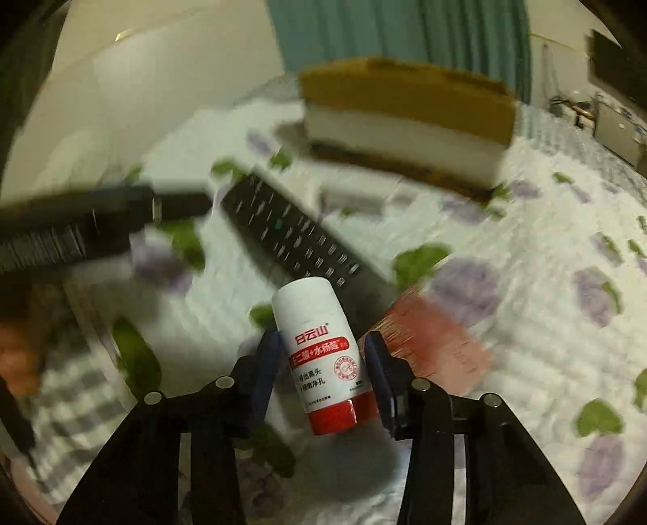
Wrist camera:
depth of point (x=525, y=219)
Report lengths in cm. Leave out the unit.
16.0
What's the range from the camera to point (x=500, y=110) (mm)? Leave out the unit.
129
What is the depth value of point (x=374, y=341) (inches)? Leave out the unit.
4.1
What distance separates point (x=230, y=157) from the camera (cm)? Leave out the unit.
22.0
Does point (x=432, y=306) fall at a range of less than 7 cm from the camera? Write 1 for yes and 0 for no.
0
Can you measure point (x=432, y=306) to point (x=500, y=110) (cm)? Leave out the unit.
16.8
